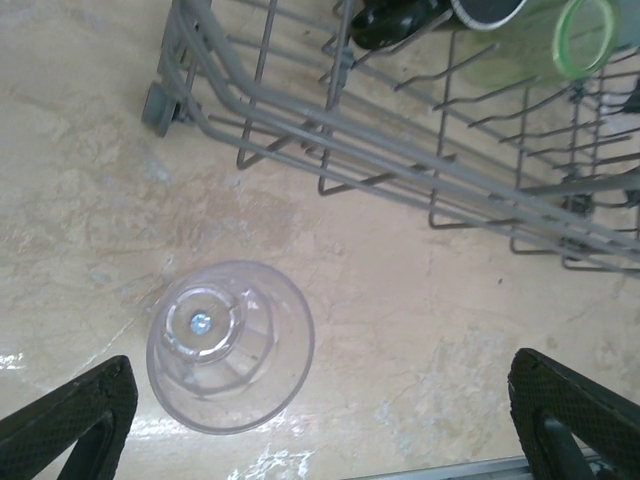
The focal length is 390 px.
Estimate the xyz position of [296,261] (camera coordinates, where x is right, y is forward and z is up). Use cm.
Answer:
(-1.5, 30.6, -1.9)

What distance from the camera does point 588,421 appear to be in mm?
67

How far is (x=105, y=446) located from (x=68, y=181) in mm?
201

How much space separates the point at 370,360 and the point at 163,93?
10.14 inches

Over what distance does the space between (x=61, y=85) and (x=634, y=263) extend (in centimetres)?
70.9

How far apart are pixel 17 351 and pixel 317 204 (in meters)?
0.22

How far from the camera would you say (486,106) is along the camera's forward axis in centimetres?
42.0

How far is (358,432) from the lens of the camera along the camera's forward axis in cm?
32.6

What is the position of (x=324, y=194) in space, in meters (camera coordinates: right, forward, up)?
(0.007, 0.319, 0.035)

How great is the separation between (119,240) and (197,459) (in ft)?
0.52

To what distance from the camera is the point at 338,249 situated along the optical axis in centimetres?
32.4

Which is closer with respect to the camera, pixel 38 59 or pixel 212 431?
pixel 38 59

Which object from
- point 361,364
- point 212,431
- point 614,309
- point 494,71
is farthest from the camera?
point 614,309

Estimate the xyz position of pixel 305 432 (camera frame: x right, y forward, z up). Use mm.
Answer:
(-8, 303, -152)

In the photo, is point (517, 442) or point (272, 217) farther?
point (517, 442)

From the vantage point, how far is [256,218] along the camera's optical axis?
292mm

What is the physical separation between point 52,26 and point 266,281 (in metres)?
0.21

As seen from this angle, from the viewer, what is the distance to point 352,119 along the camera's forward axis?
1.100 feet

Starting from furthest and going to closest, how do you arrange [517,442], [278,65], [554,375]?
1. [517,442]
2. [278,65]
3. [554,375]

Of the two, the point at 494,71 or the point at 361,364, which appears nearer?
the point at 361,364

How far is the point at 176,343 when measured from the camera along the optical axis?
261mm

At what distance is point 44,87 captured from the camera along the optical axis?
232 mm

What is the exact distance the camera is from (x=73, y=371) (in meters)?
0.23
